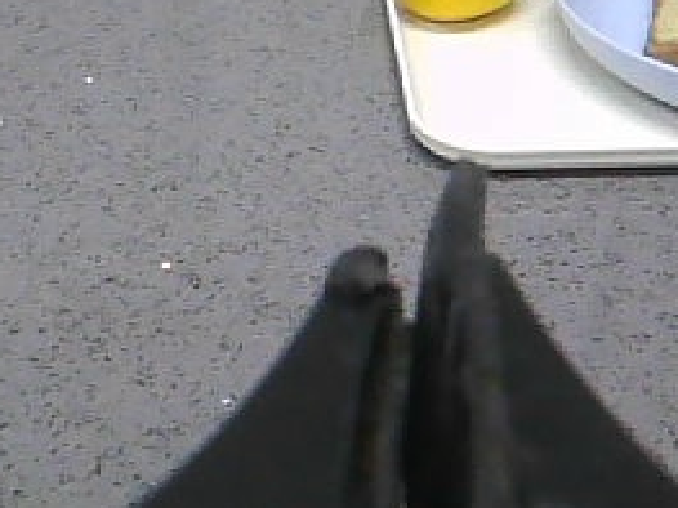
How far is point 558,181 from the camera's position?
0.50 metres

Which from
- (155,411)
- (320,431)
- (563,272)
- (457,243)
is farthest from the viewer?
(563,272)

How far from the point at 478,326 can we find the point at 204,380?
307 millimetres

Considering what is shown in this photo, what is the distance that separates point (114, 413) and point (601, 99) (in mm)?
273

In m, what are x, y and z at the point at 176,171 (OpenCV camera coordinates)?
(-0.064, -0.033, 0.506)

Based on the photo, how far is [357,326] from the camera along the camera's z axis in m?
0.10

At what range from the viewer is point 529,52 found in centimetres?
59.9

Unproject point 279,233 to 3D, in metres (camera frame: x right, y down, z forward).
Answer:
(-0.022, -0.008, 0.470)

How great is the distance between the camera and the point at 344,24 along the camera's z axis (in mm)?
626

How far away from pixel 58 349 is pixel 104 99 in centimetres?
16.9

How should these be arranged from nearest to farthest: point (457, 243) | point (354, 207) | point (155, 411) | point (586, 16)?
point (457, 243)
point (155, 411)
point (354, 207)
point (586, 16)

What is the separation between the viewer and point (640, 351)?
1.363ft

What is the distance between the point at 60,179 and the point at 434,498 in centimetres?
41.7

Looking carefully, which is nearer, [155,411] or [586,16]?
[155,411]

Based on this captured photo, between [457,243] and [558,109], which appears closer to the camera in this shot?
[457,243]

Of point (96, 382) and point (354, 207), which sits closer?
point (96, 382)

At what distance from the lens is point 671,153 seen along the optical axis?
50.0 cm

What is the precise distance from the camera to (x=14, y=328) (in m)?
0.43

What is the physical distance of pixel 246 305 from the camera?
0.43 meters

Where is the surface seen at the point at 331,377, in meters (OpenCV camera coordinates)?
(0.000, 0.009, 0.097)

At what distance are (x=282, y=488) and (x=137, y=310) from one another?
1.177ft

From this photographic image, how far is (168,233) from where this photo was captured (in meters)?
0.47

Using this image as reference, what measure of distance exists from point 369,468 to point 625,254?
0.39 metres
